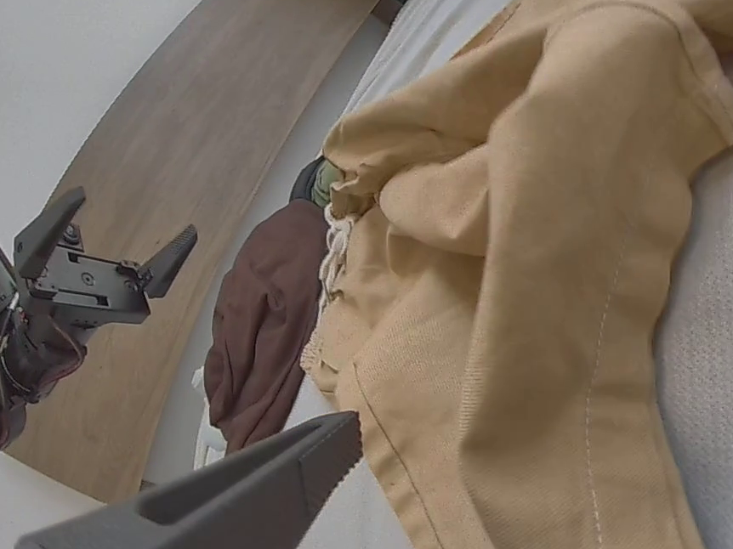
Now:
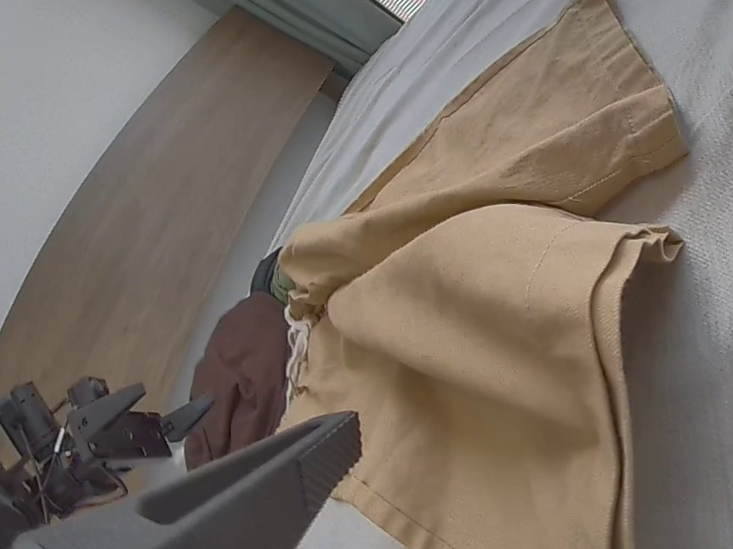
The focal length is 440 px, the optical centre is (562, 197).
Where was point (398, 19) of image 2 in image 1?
out of view
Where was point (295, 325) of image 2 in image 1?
[336, 224]
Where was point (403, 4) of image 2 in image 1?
out of view
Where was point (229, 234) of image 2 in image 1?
[271, 151]
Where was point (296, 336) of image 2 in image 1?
[335, 236]
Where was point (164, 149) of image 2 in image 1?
[208, 62]
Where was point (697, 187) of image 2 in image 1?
out of view
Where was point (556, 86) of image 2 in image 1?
out of view
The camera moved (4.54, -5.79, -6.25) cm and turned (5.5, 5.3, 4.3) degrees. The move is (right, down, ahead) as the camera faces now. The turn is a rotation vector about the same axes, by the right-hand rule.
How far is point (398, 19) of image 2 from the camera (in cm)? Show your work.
Match in image 1: out of view, so can't triangulate
Depth ≈ 128.4 cm
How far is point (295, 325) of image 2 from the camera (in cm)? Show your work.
Match in image 1: (336, 224)
Lens distortion: too large to triangulate
Depth ≈ 39.7 cm
